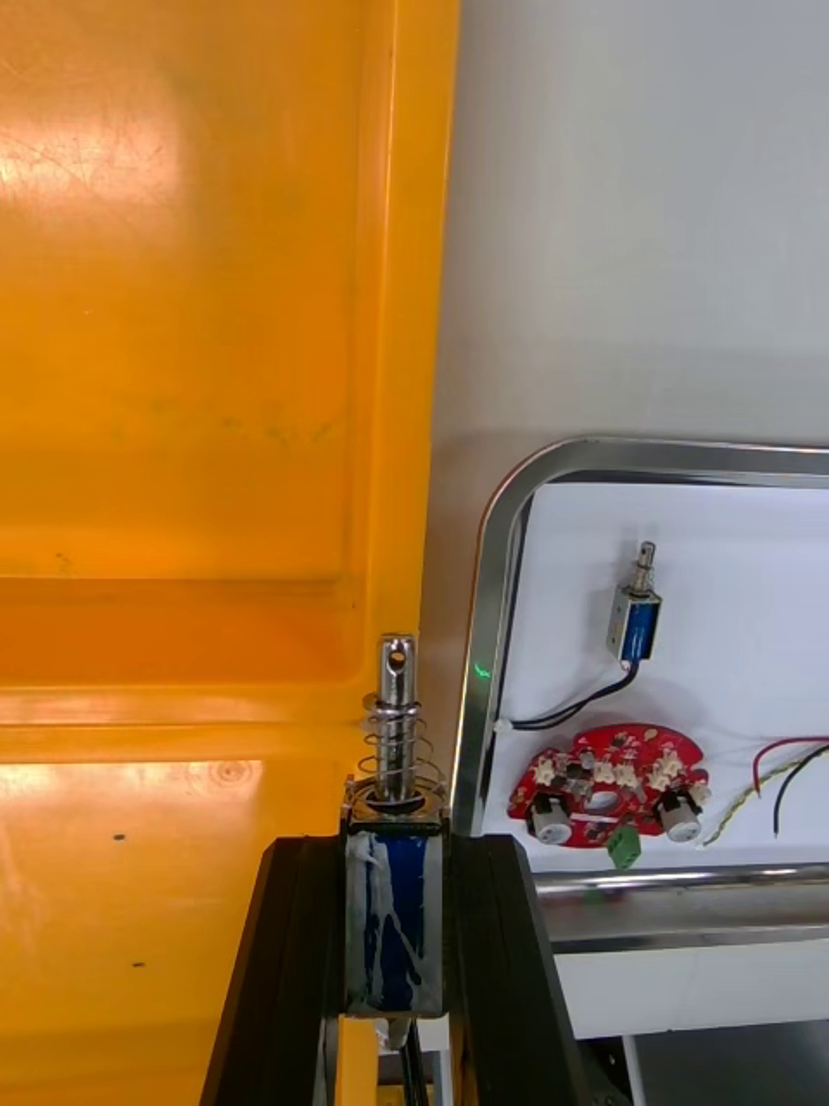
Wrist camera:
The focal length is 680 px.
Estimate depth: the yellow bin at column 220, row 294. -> 9.1 inches
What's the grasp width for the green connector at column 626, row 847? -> 0.6 inches
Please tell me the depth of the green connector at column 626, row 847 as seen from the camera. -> 13.0 inches
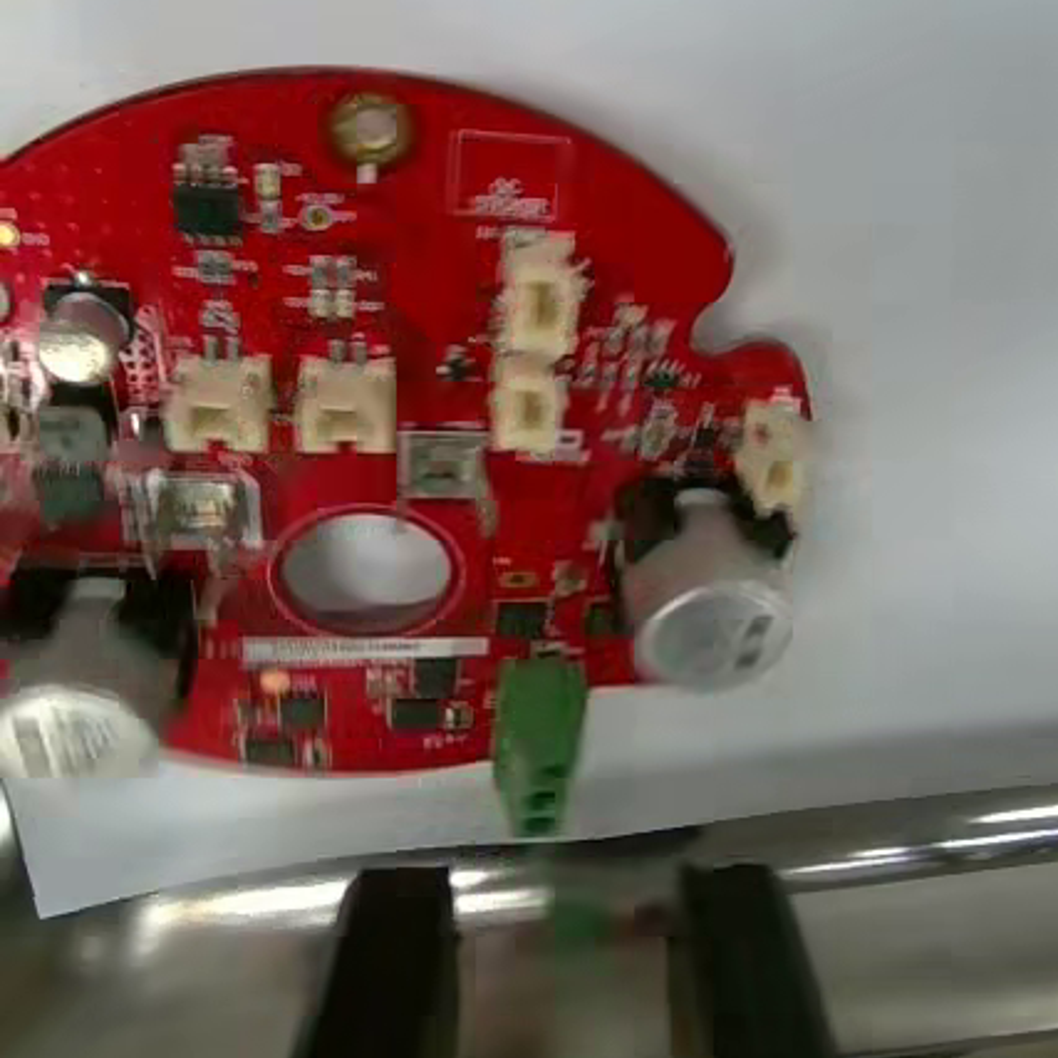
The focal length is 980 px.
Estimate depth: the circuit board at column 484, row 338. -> 3.5 inches
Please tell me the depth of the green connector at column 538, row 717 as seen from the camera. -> 4.5 inches
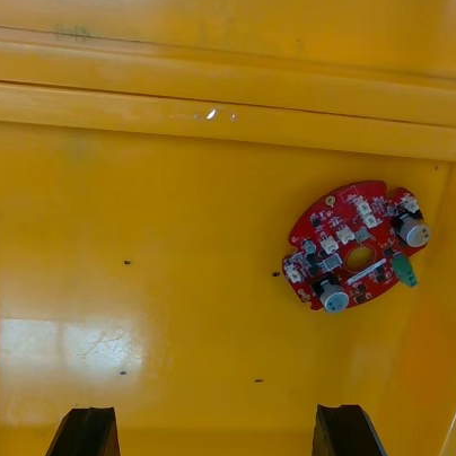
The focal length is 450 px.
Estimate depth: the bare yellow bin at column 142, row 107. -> 7.1 inches
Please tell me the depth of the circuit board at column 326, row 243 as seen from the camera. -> 10.4 inches
